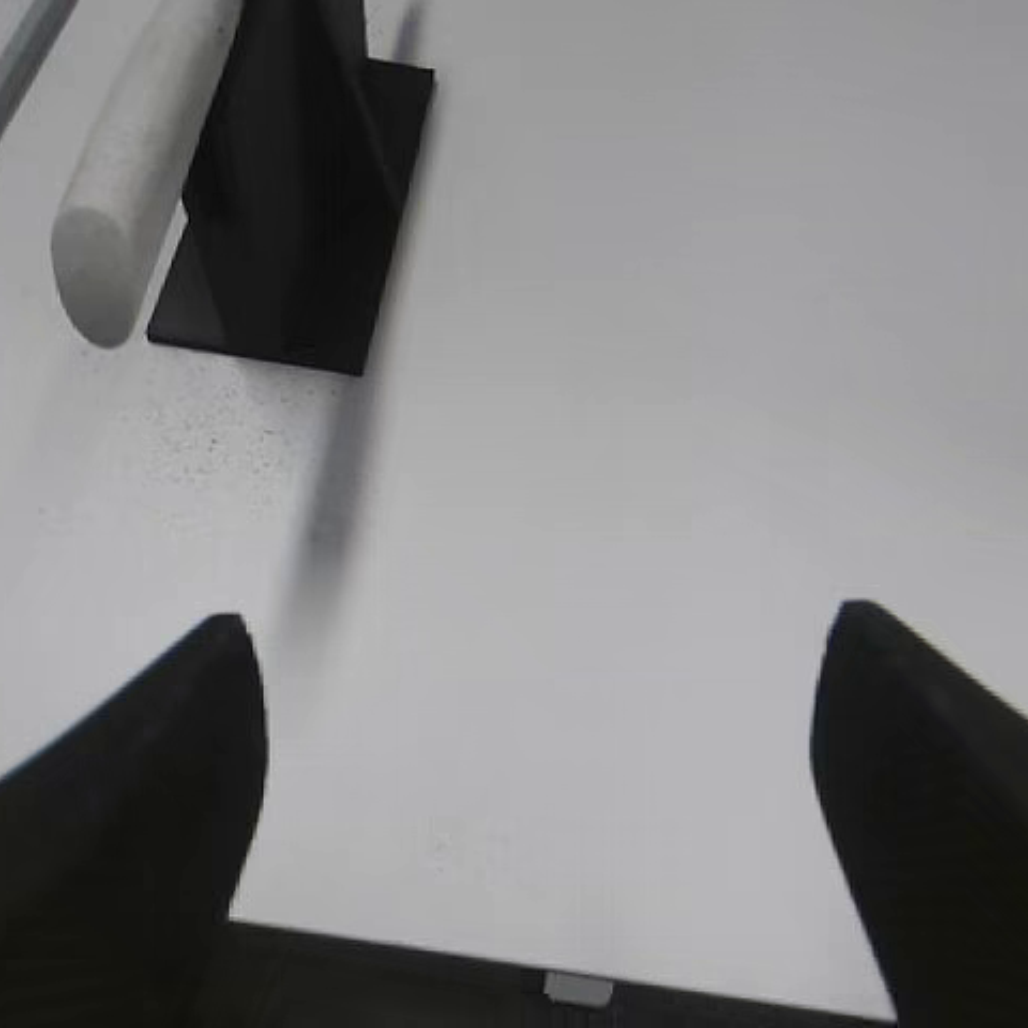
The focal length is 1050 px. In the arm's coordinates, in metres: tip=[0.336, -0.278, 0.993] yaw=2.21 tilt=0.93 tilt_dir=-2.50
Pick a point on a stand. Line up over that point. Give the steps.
Stand: at (298, 215)
Going straight down, the gripper lands at: (540, 918)
Error right in the picture ≈ -0.083 m
Error up in the picture ≈ 0.222 m
Picture right, in the arm's axes = (cos(yaw), sin(yaw)) = (cos(2.21), sin(2.21)) = (-0.597, 0.803)
Picture up, in the arm's axes = (-sin(yaw), cos(yaw)) = (-0.803, -0.597)
Move = error right × picture right + error up × picture up = -0.083 × (-0.597, 0.803) + 0.222 × (-0.803, -0.597) = (-0.129, -0.199) m
New position = tip + move = (0.336, -0.278) + (-0.129, -0.199) = (0.207, -0.477) m
Distance to move = √((-0.129)² + (-0.199)²) = 0.237 m
Lined up already (within 0.02 m)? 0.237 ≥ 0.02, so no
